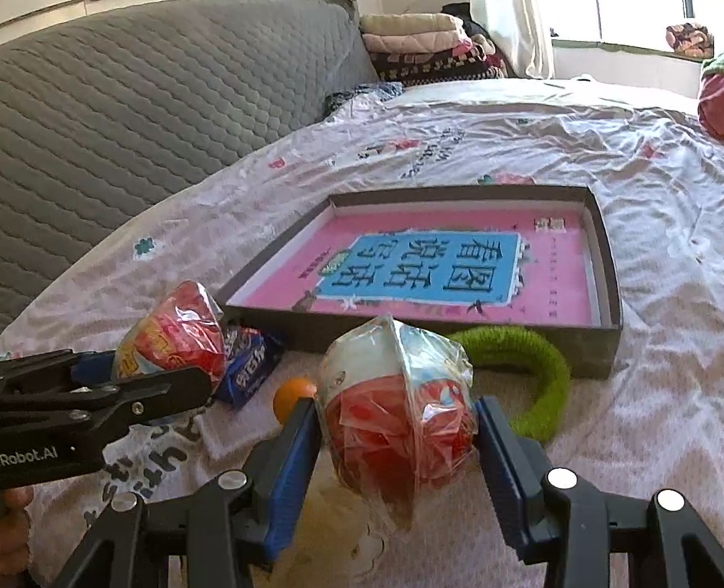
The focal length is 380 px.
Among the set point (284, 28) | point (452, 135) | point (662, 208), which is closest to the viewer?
point (662, 208)

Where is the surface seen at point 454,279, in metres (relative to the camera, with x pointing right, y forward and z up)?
(0.073, 0.296, 0.012)

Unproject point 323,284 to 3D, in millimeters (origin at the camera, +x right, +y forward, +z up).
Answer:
(-35, 344, 9)

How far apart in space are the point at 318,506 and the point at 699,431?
204 mm

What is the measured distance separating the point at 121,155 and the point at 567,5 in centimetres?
338.8

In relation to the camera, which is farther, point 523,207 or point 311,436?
point 523,207

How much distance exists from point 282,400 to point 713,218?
466 millimetres

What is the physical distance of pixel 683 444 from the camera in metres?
0.13

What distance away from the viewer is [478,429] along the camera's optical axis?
0.316ft

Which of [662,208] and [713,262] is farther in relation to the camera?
[662,208]

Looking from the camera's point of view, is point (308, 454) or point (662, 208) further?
point (662, 208)

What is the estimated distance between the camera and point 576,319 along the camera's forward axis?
22.0 centimetres

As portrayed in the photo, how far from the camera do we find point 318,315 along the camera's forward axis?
9.82 inches

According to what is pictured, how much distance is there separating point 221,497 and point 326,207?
41.9cm

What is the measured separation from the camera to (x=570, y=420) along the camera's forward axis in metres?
0.17

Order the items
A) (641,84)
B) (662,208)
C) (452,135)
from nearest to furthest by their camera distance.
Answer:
(662,208), (452,135), (641,84)

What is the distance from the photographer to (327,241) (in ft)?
1.37

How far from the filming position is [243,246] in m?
0.45

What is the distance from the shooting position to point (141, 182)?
2.460ft

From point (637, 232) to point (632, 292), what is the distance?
10.9 centimetres

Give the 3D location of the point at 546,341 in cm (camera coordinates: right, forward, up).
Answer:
(9.5, 18.1, -2.5)

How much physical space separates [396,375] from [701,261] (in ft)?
1.08

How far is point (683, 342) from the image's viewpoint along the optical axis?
181 mm
